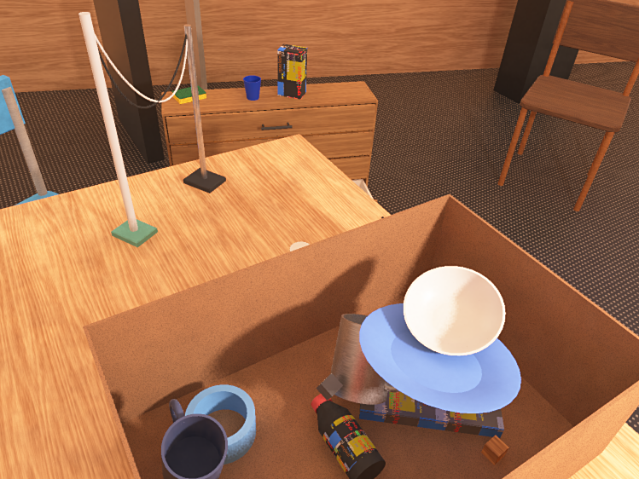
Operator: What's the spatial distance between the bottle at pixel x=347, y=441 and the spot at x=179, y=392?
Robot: The segment joining the bottle at pixel x=347, y=441 and the spot at x=179, y=392 has a length of 0.272 metres.
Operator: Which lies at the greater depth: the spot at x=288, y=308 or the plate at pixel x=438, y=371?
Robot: Between the spot at x=288, y=308 and the plate at pixel x=438, y=371, the greater distance from the camera belongs to the spot at x=288, y=308.
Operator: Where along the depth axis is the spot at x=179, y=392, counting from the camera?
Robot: The spot at x=179, y=392 sits 0.809 metres from the camera.
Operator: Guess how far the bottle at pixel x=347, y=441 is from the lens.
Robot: From the viewpoint of this photo, the bottle at pixel x=347, y=441 is 0.719 metres away.
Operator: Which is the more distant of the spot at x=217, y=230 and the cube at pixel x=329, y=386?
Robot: Between the cube at pixel x=329, y=386 and the spot at x=217, y=230, the one that lies farther from the camera is the spot at x=217, y=230.
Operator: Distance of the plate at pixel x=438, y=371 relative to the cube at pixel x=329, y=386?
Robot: Going straight from the cube at pixel x=329, y=386 to the plate at pixel x=438, y=371 covers 0.150 metres.
